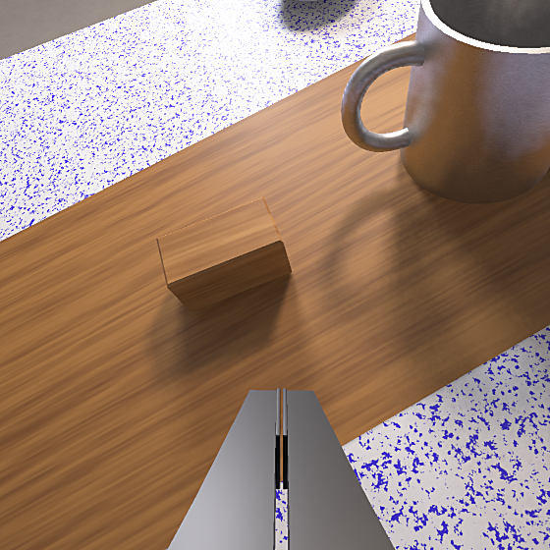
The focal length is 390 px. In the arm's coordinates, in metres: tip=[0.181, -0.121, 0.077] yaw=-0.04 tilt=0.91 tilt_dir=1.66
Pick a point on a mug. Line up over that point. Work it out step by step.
Mug: at (467, 99)
Where the gripper would land if it went straight down: (310, 439)
Error right in the image ≈ 0.077 m
Error up in the image ≈ 0.128 m
Image right, in the arm's axes = (cos(yaw), sin(yaw)) = (cos(-0.04), sin(-0.04)) = (0.999, -0.040)
Image up, in the arm's axes = (-sin(yaw), cos(yaw)) = (0.040, 0.999)
Move = error right × image right + error up × image up = 0.077 × (0.999, -0.040) + 0.128 × (0.040, 0.999) = (0.082, 0.125) m
New position = tip + move = (0.181, -0.121) + (0.082, 0.125) = (0.263, 0.004) m
Length of the move = √(0.082² + 0.125²) = 0.149 m
Lined up before moving (within 0.02 m)? 0.149 ≥ 0.02, so no
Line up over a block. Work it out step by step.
Block: at (223, 255)
Where the gripper would land if it went straight down: (310, 439)
Error right in the image ≈ -0.037 m
Error up in the image ≈ 0.080 m
Image right, in the arm's axes = (cos(yaw), sin(yaw)) = (cos(-0.04), sin(-0.04)) = (0.999, -0.040)
Image up, in the arm's axes = (-sin(yaw), cos(yaw)) = (0.040, 0.999)
Move = error right × image right + error up × image up = -0.037 × (0.999, -0.040) + 0.080 × (0.040, 0.999) = (-0.034, 0.081) m
New position = tip + move = (0.181, -0.121) + (-0.034, 0.081) = (0.147, -0.040) m
Length of the move = √((-0.034)² + 0.081²) = 0.088 m
Lined up before moving (within 0.02 m)? 0.088 ≥ 0.02, so no
